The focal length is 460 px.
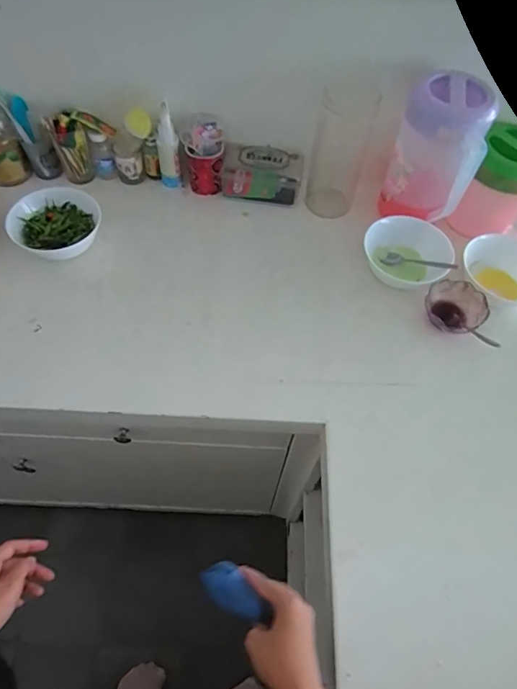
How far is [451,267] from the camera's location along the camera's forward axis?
0.753 metres

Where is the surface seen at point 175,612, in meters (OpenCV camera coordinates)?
(-0.217, 0.701, 1.160)

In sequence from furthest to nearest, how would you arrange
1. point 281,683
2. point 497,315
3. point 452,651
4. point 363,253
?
point 363,253 → point 497,315 → point 452,651 → point 281,683

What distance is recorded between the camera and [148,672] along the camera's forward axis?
1079 millimetres

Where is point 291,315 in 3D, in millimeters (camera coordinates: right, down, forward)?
(54, -46, 733)

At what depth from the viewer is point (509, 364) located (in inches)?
27.44

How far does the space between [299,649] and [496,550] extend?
0.382 meters

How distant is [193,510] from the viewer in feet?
4.039

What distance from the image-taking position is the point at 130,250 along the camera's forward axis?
79.5 centimetres

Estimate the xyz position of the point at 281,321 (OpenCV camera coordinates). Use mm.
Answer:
(36, -36, 726)

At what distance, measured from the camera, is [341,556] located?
700 mm

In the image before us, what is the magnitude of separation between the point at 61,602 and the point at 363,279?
3.663 feet

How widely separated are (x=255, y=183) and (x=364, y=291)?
0.985ft

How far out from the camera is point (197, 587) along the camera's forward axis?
3.855 feet

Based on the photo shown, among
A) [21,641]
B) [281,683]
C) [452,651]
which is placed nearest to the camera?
[281,683]

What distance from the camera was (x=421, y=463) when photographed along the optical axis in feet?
2.242

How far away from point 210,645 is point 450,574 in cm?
75.1

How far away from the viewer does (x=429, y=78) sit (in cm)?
71.1

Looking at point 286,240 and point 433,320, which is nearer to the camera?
point 433,320

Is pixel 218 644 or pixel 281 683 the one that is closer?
pixel 281 683

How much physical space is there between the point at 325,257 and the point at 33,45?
26.00 inches

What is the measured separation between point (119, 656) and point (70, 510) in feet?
1.294

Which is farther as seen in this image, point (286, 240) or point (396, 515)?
point (286, 240)
